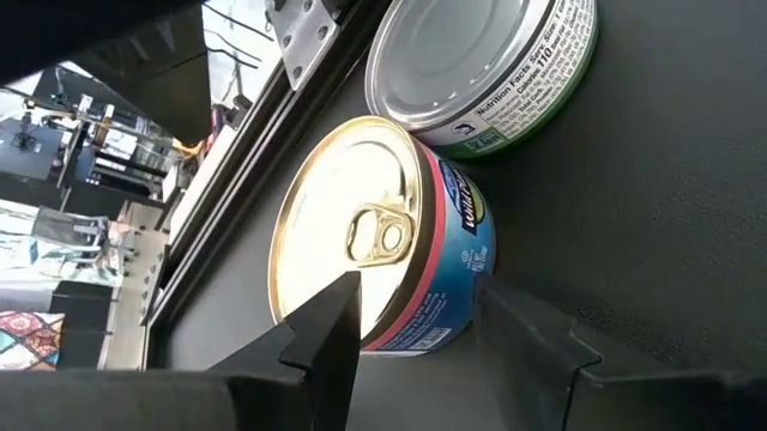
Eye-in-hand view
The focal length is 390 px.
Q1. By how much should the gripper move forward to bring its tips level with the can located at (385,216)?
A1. 1cm.

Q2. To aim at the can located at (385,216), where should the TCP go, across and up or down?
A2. Left 1cm and up 2cm.

